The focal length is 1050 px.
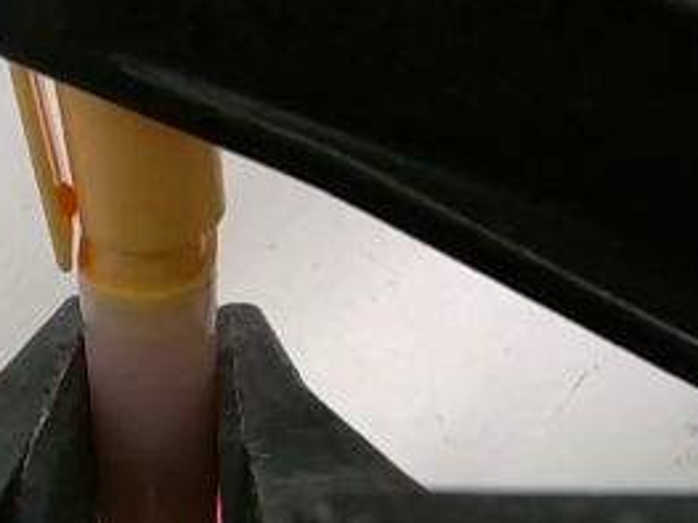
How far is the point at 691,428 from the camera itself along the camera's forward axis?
19.20 inches

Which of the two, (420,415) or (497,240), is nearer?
(497,240)

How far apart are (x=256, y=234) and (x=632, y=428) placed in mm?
186

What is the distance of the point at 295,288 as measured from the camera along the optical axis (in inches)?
18.53

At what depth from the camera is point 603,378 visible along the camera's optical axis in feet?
1.61

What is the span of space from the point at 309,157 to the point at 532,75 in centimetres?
1.8

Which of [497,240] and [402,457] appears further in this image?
[402,457]

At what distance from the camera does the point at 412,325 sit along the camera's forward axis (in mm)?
477

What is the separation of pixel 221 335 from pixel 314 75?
0.175ft

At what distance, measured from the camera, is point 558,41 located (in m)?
0.08

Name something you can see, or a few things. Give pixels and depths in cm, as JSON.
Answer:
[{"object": "orange-capped marker", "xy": [123, 187], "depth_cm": 9.2}]

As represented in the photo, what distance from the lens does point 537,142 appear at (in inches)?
3.21

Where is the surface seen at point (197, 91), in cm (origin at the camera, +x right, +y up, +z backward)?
(-1.2, 1.3, -8.0)

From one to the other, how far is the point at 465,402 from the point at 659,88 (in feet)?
1.28

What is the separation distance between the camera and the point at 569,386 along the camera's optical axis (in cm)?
48.3

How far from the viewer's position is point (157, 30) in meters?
0.08

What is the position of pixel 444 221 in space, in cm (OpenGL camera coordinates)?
(0.7, 0.3, -8.4)
